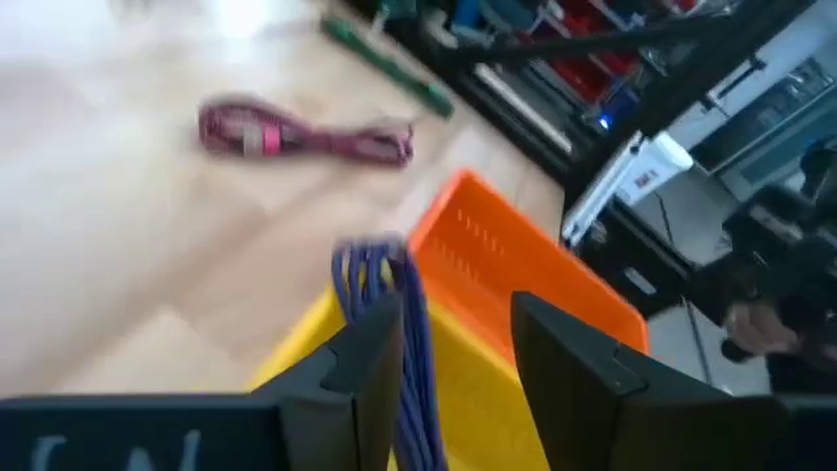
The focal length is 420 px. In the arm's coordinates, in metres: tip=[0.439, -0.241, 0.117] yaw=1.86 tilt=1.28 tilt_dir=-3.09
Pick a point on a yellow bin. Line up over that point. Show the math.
Yellow bin: at (489, 433)
Spot straight below the gripper: (279, 454)
Error right in the image ~ 0.077 m
Error up in the image ~ 0.015 m
Image right, in the arm's axes = (cos(yaw), sin(yaw)) = (cos(1.86), sin(1.86)) = (-0.285, 0.958)
Image up, in the arm's axes = (-sin(yaw), cos(yaw)) = (-0.958, -0.285)
Move = error right * image right + error up * image up = 0.077 * (-0.285, 0.958) + 0.015 * (-0.958, -0.285) = (-0.036, 0.069) m
New position = tip + move = (0.439, -0.241) + (-0.036, 0.069) = (0.403, -0.172) m
Length of the move = sqrt((-0.036)**2 + 0.069**2) = 0.078 m
Lined up already (within 0.02 m)? 0.078 >= 0.02, so no
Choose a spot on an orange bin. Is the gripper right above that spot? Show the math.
Orange bin: at (487, 255)
Spot straight below the gripper: (279, 454)
Error right in the image ~ 0.086 m
Error up in the image ~ 0.129 m
Image right, in the arm's axes = (cos(yaw), sin(yaw)) = (cos(1.86), sin(1.86)) = (-0.285, 0.958)
Image up, in the arm's axes = (-sin(yaw), cos(yaw)) = (-0.958, -0.285)
Move = error right * image right + error up * image up = 0.086 * (-0.285, 0.958) + 0.129 * (-0.958, -0.285) = (-0.148, 0.046) m
New position = tip + move = (0.439, -0.241) + (-0.148, 0.046) = (0.291, -0.195) m
Length of the move = sqrt((-0.148)**2 + 0.046**2) = 0.155 m
Lined up (within 0.02 m)? 0.155 >= 0.02, so no
